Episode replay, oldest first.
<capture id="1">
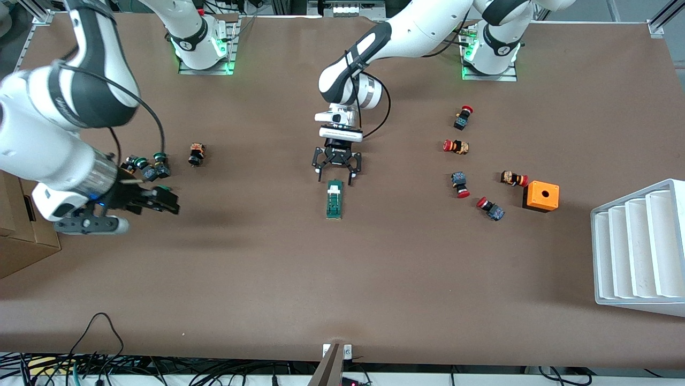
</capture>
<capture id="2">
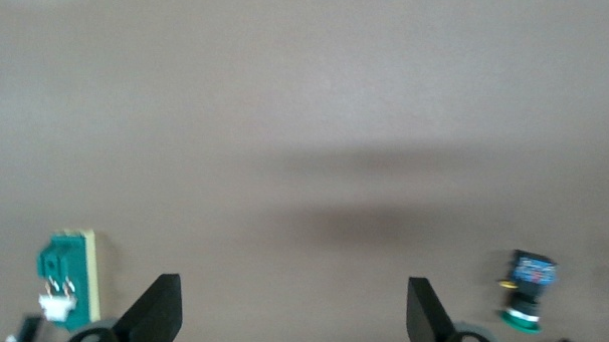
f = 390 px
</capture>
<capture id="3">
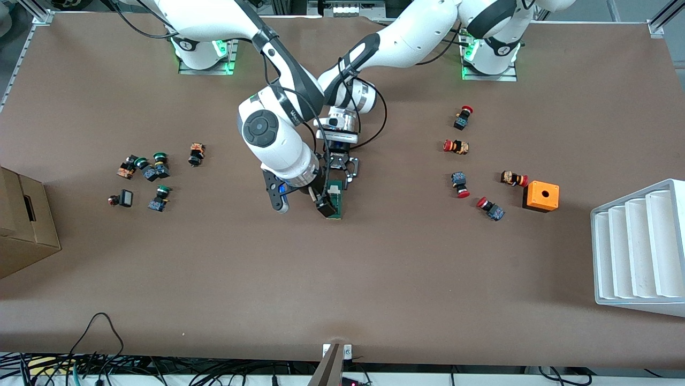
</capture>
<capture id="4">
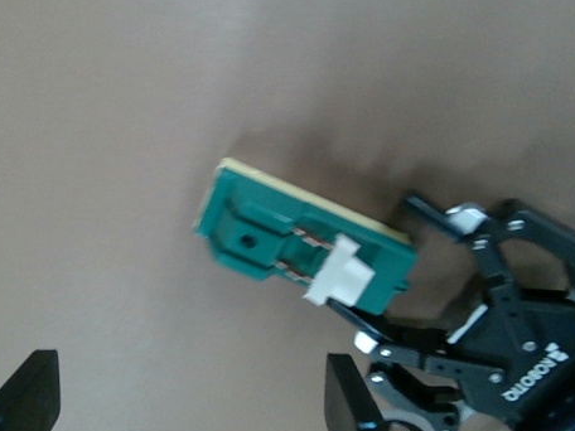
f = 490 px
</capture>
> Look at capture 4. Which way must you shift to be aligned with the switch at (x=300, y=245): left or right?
right
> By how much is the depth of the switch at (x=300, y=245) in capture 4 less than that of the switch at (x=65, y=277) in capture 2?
7.7 inches
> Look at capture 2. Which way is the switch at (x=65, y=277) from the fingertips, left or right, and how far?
left by 11.7 inches
